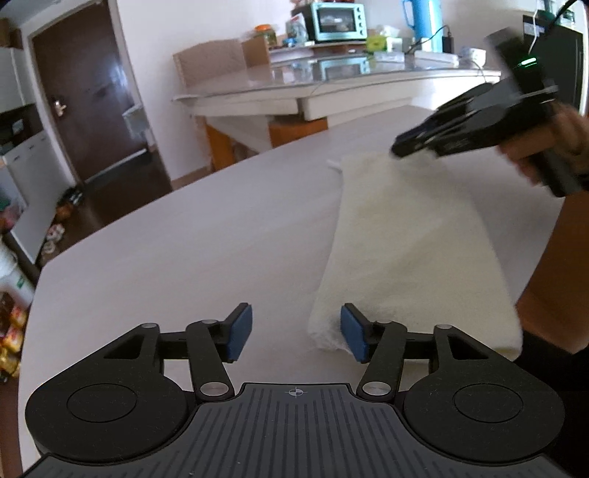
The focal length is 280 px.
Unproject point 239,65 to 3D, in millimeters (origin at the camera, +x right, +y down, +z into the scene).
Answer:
(-353, -1118, 1449)

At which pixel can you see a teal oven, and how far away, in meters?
[337,18], 1.431 meters

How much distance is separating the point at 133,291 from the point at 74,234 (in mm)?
2221

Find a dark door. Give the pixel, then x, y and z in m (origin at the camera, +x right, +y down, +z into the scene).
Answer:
(85,99), at (-2.375, -1.632, 2.114)

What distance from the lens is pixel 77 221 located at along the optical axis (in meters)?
1.885

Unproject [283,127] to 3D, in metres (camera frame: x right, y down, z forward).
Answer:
(-0.021, -0.207, 0.464)

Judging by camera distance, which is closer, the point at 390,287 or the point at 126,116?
the point at 390,287

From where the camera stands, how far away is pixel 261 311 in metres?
0.194

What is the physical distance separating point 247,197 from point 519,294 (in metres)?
0.298

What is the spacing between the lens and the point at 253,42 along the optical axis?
1368 mm

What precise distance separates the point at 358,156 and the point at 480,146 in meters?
0.192

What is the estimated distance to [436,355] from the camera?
73mm

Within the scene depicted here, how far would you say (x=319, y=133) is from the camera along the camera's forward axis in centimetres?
46.1

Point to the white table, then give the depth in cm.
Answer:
(183, 242), 27.4 cm

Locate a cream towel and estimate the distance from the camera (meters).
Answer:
(409, 242), 0.221 meters

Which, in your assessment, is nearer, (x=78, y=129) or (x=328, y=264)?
(x=328, y=264)

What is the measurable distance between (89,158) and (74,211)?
867mm

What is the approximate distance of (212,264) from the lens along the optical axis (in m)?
0.242

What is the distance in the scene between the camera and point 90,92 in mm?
2107

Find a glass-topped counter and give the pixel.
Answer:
[331,85]

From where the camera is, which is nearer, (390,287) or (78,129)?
(390,287)

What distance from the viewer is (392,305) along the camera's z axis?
179 mm
